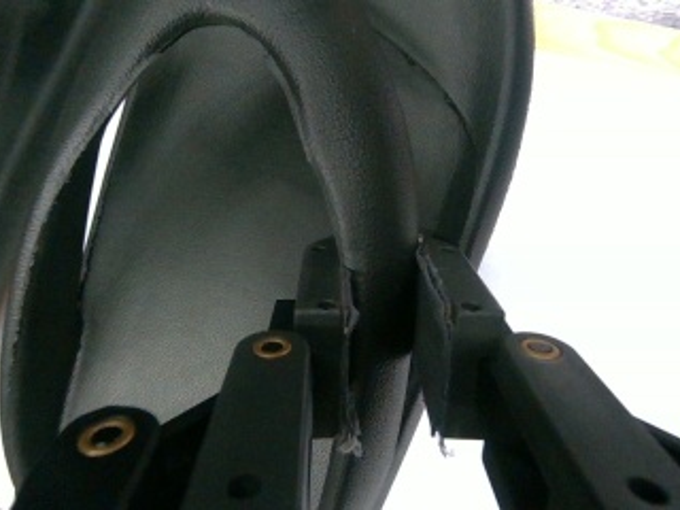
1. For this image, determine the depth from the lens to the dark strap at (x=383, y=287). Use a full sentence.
In this image, the depth of the dark strap at (x=383, y=287) is roughly 9.7 cm.
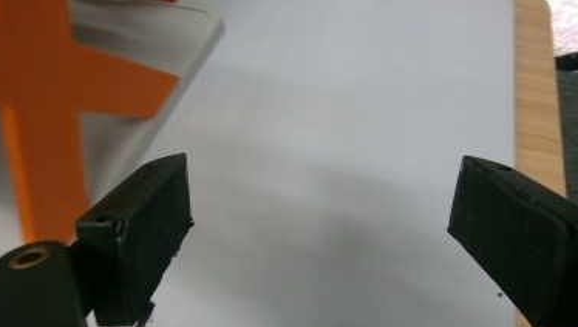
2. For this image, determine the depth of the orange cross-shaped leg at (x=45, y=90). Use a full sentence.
In this image, the depth of the orange cross-shaped leg at (x=45, y=90) is roughly 13.9 cm.
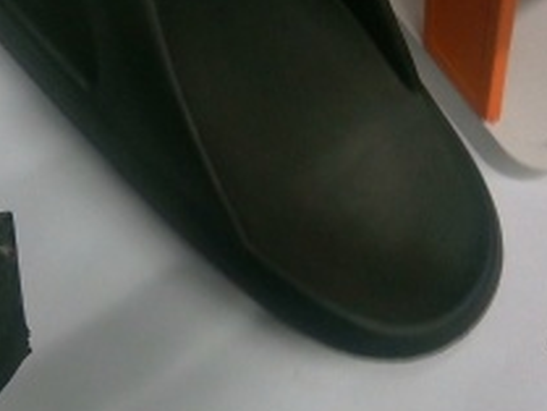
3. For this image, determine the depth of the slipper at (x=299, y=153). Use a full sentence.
In this image, the depth of the slipper at (x=299, y=153) is roughly 18.1 cm.
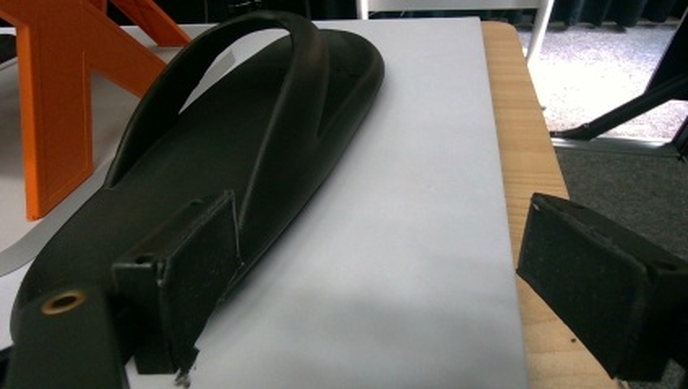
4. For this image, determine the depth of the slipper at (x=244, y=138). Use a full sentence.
In this image, the depth of the slipper at (x=244, y=138) is roughly 20.0 cm.
